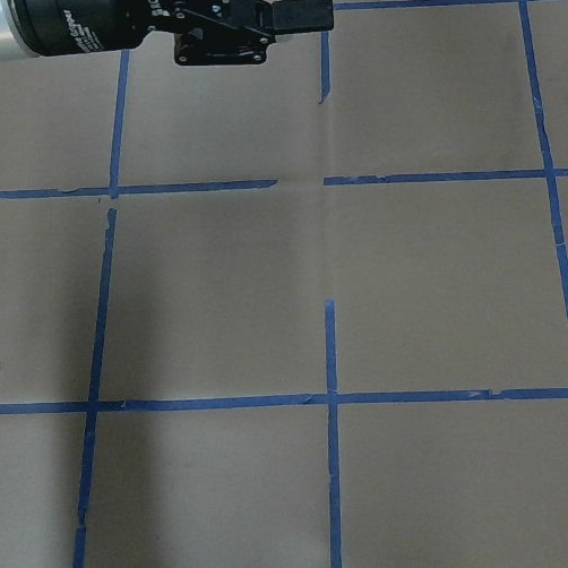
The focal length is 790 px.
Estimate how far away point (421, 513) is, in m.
0.740
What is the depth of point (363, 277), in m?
0.835
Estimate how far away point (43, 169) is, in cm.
91.0
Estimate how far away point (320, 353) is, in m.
0.805
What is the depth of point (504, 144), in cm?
89.2
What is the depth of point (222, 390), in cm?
79.4
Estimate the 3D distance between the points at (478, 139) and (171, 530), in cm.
52.0
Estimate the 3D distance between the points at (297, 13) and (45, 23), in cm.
15.0
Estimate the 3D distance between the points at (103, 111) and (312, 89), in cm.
25.0
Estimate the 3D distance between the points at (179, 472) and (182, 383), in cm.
8.5
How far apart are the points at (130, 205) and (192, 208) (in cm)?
7.2
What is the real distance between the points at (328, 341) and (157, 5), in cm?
44.7
